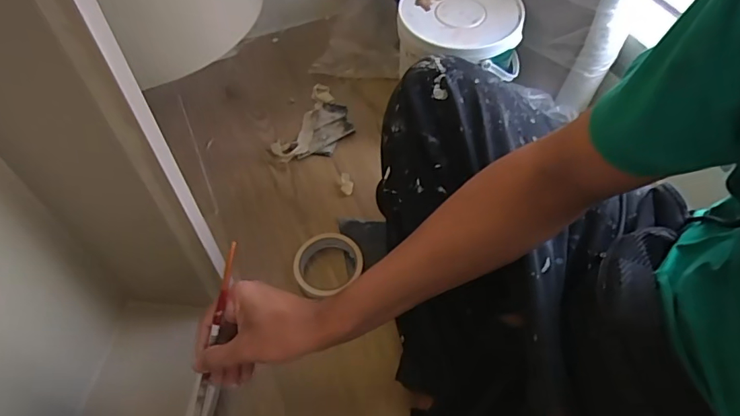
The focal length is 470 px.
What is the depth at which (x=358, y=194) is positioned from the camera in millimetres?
737

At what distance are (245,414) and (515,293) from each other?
1.168ft

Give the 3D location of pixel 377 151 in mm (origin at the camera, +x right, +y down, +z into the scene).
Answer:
(12, -97, 790)

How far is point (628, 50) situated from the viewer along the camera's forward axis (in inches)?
27.14

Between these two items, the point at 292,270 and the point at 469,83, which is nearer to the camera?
the point at 469,83

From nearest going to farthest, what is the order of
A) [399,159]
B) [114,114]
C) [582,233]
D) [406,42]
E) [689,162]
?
[689,162]
[114,114]
[582,233]
[399,159]
[406,42]

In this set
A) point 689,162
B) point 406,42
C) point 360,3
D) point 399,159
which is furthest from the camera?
point 360,3

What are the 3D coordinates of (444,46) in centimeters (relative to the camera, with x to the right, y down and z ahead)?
(9.6, -21.0, 60.4)

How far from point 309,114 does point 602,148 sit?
0.570 meters

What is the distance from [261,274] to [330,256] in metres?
0.103

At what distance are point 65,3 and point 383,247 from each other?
505 mm

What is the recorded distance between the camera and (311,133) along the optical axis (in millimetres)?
793

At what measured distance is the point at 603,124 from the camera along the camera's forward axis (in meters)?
0.318

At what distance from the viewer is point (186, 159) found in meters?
0.776

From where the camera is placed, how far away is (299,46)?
90.9 cm

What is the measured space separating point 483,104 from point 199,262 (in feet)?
1.191

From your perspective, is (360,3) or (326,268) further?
(360,3)

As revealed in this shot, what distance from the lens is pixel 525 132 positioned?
519mm

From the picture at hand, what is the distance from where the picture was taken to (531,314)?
1.737ft

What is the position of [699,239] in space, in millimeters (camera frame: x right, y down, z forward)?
(311, 30, 439)

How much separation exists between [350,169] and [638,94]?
514 mm

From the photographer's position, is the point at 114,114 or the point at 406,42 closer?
the point at 114,114

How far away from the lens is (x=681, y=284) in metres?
0.409
